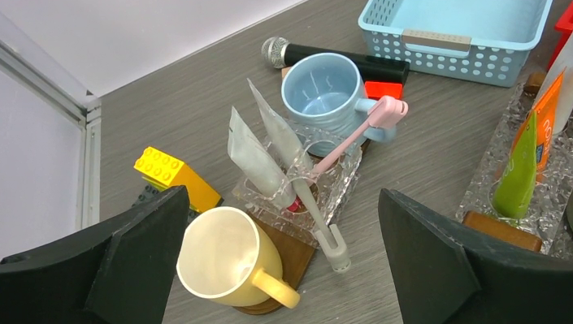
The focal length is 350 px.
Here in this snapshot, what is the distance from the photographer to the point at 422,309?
4.04 inches

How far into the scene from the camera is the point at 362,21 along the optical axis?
1.501 feet

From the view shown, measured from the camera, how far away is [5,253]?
0.469 meters

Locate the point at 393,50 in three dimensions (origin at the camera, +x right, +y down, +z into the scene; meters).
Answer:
(0.147, -0.153, 0.475)

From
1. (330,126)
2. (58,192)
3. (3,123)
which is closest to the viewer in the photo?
(330,126)

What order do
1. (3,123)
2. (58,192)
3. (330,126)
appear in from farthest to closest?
(58,192)
(3,123)
(330,126)

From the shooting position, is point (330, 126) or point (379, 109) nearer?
point (379, 109)

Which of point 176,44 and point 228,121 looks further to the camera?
point 176,44

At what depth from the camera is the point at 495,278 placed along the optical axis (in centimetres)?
6.7

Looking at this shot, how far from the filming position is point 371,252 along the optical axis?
15.60 inches

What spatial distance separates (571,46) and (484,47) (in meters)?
0.129

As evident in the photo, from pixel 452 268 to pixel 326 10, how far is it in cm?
61.3

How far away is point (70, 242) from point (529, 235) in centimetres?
32.7

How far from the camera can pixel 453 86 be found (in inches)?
18.34

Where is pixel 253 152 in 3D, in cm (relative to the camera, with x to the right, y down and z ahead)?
(-2.9, -0.9, 31.6)

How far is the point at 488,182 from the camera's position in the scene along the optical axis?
33.0 centimetres

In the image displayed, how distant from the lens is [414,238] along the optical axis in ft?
0.355

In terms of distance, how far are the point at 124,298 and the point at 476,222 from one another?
29.7cm

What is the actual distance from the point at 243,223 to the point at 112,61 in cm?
50.6

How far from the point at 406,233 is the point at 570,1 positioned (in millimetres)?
566

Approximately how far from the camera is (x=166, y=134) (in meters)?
0.585

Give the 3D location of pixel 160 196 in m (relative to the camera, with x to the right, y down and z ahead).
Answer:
(-0.045, 0.012, 0.127)

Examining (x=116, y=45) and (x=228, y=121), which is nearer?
(x=228, y=121)
